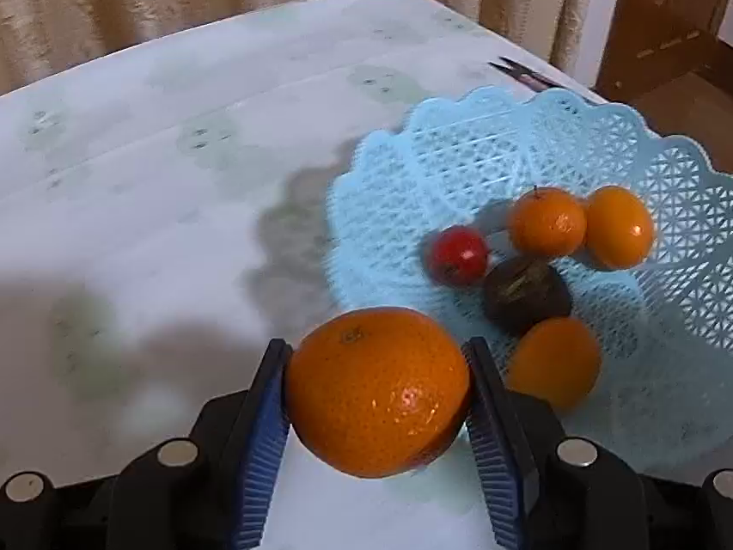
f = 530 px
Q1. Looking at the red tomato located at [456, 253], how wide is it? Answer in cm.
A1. Around 2.8 cm.

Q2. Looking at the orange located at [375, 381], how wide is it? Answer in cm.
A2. Around 3.6 cm.

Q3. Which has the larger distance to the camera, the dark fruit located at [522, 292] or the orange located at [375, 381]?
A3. The dark fruit.

